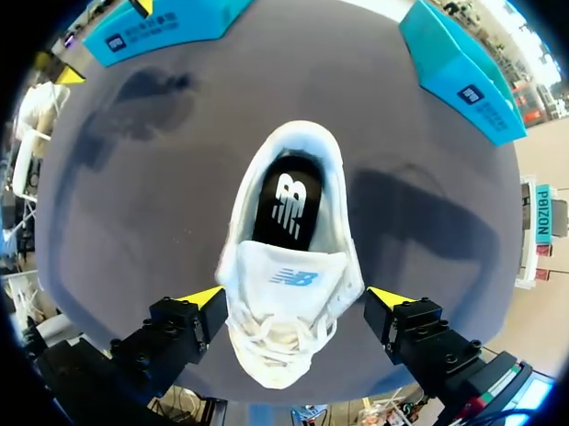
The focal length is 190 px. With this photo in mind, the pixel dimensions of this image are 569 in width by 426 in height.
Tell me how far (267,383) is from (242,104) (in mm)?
350

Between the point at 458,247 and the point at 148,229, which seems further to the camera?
the point at 458,247

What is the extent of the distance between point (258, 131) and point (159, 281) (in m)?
0.241

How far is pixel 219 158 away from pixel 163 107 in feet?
0.475

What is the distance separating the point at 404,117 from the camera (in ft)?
0.828

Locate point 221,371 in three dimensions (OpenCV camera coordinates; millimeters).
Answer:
(-102, 239, 210)

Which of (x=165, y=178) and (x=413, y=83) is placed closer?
(x=165, y=178)

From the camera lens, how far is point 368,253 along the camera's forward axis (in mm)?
235

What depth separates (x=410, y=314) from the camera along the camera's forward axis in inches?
2.33

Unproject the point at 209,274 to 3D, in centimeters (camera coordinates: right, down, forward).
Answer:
(-9.5, 7.6, 21.9)

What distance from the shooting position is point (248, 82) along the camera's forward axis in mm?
236

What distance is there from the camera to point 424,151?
252mm

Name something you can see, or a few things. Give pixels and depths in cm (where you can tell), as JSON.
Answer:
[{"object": "tongue", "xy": [289, 280], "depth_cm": 13.3}, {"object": "laces", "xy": [282, 330]}]

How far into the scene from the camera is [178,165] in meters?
0.224

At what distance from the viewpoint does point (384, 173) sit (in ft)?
0.797

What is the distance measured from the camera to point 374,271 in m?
0.235

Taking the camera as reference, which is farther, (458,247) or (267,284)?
(458,247)

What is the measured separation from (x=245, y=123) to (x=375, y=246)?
238 millimetres
